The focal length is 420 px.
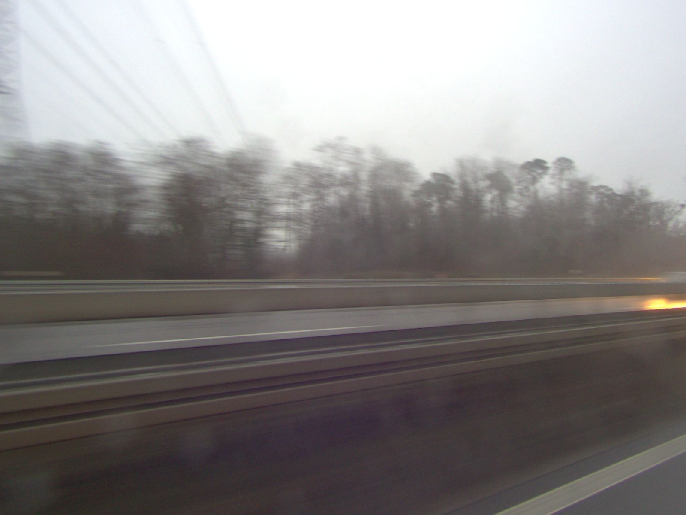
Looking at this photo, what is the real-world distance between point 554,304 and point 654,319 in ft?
5.69

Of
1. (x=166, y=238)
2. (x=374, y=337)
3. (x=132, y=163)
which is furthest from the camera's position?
(x=166, y=238)

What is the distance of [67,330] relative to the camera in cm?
251

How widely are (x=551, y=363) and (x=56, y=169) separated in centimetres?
2619

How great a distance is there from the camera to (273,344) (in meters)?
3.91

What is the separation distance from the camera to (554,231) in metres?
58.7

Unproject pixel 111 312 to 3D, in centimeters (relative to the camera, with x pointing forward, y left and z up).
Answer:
(270, 150, -34)

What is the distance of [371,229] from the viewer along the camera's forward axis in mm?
54392

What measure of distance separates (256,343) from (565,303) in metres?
4.19

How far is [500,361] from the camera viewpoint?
432cm

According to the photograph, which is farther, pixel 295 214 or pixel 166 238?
pixel 295 214

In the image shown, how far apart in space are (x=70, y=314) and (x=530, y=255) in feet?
202

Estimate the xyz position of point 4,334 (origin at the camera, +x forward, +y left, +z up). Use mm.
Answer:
(2376, 1935, -426)

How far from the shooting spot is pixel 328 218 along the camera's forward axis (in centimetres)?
6782

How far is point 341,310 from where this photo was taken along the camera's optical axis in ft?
11.9

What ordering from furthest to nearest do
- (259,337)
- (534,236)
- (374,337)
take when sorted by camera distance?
(534,236), (374,337), (259,337)

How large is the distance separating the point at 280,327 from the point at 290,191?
108 feet

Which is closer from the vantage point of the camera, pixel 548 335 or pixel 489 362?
pixel 489 362

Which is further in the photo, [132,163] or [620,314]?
[132,163]

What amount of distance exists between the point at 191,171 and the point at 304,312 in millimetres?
27789

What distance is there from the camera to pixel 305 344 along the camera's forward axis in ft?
12.0

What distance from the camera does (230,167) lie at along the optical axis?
32.1 metres

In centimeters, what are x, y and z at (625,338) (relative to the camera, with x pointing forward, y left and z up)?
(566, -374, -103)
